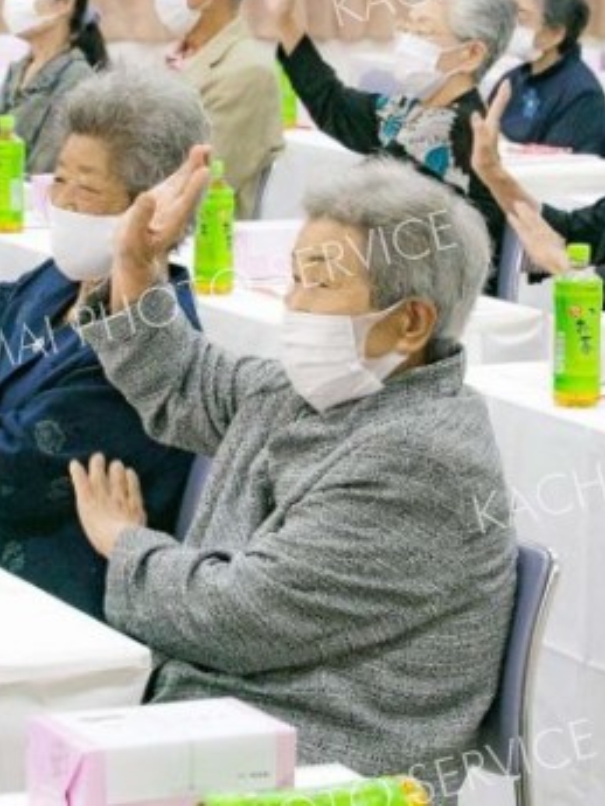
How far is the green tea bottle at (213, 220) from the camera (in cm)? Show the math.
Opposite edges: (214, 162), (213, 296)
Real size ≈ 21.8 cm
Size in pixels = √((214 - 213)² + (296 - 162)²) = 134 px
Focal length ≈ 3430 px
Distance from the camera = focal length × real size / size in pixels = 3430 × 21.8 / 134 = 558.0 cm
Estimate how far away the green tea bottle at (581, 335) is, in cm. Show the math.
Opposite edges: (577, 242), (577, 407)
Real size ≈ 21.3 cm
Size in pixels = 407 - 242 = 165 px
Distance from the camera = focal length × real size / size in pixels = 3430 × 21.3 / 165 = 442.8 cm
